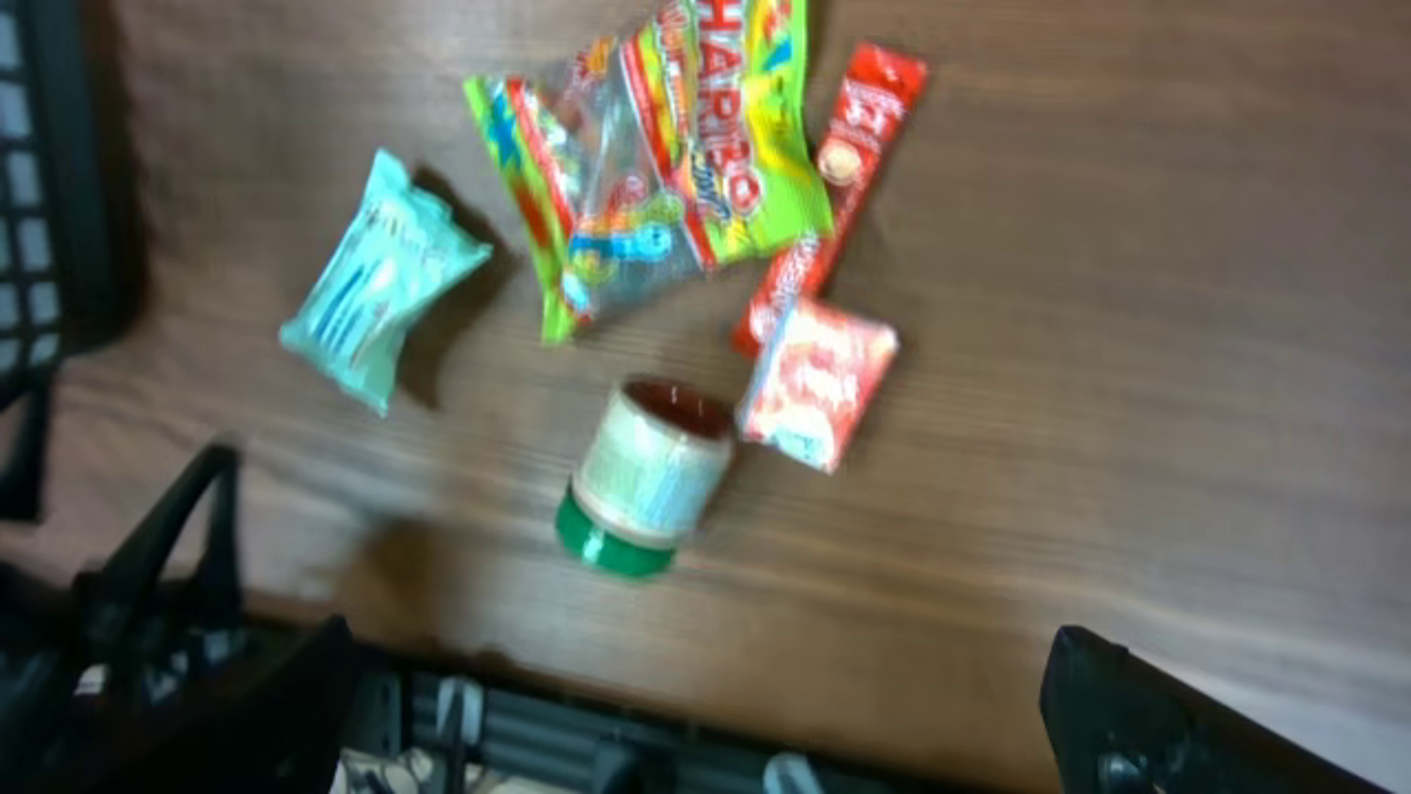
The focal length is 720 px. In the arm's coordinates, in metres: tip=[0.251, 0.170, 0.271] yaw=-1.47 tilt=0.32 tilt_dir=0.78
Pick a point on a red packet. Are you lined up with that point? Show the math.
Red packet: pixel (830, 351)
Spot straight below the gripper: (810, 372)
Error right in the image ≈ 0.008 m
Error up in the image ≈ 0.010 m
Image right, in the arm's axes = (cos(yaw), sin(yaw)) = (cos(-1.47), sin(-1.47)) = (0.101, -0.995)
Image up, in the arm's axes = (-sin(yaw), cos(yaw)) = (0.995, 0.101)
Move = error right × image right + error up × image up = 0.008 × (0.101, -0.995) + 0.010 × (0.995, 0.101) = (0.011, -0.007) m
Goal = tip + move = (0.251, 0.170) + (0.011, -0.007) = (0.262, 0.163) m
Distance to move = √(0.011² + (-0.007)²) = 0.013 m
Lined up (within 0.02 m)? 0.013 < 0.02, so yes
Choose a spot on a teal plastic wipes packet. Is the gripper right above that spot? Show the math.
Teal plastic wipes packet: pixel (404, 256)
Spot straight below the gripper: (810, 372)
Error right in the image ≈ -0.211 m
Error up in the image ≈ 0.054 m
Image right, in the arm's axes = (cos(yaw), sin(yaw)) = (cos(-1.47), sin(-1.47)) = (0.101, -0.995)
Image up, in the arm's axes = (-sin(yaw), cos(yaw)) = (0.995, 0.101)
Move = error right × image right + error up × image up = -0.211 × (0.101, -0.995) + 0.054 × (0.995, 0.101) = (0.032, 0.215) m
Goal = tip + move = (0.251, 0.170) + (0.032, 0.215) = (0.283, 0.385) m
Distance to move = √(0.032² + 0.215²) = 0.217 m
Lined up (within 0.02 m)? 0.217 ≥ 0.02, so no
